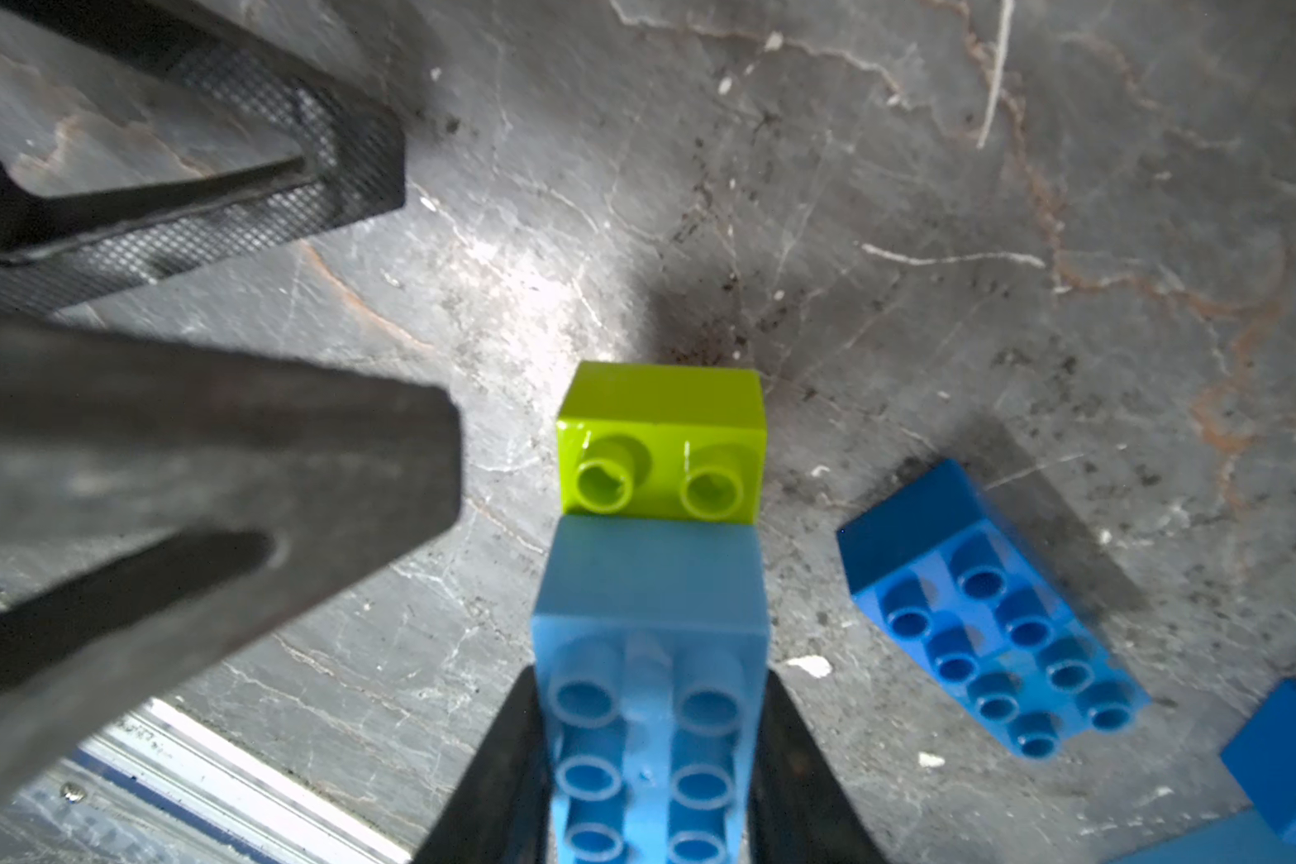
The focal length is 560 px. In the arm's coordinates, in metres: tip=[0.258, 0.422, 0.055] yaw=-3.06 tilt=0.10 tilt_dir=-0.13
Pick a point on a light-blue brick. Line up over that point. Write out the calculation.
Light-blue brick: pixel (647, 591)
Going straight down, the gripper lands at: (663, 693)
Error right in the picture ≈ -0.002 m
Error up in the picture ≈ 0.027 m
Picture right, in the arm's axes = (cos(yaw), sin(yaw)) = (cos(-3.06), sin(-3.06)) = (-0.997, -0.082)
Picture up, in the arm's axes = (-sin(yaw), cos(yaw)) = (0.082, -0.997)
Move = error right × picture right + error up × picture up = -0.002 × (-0.997, -0.082) + 0.027 × (0.082, -0.997) = (0.004, -0.027) m
Goal = tip + move = (0.258, 0.422) + (0.004, -0.027) = (0.262, 0.395) m
Length of the move = √(0.004² + (-0.027)²) = 0.027 m
Lined up already (within 0.02 m)? 0.027 ≥ 0.02, so no
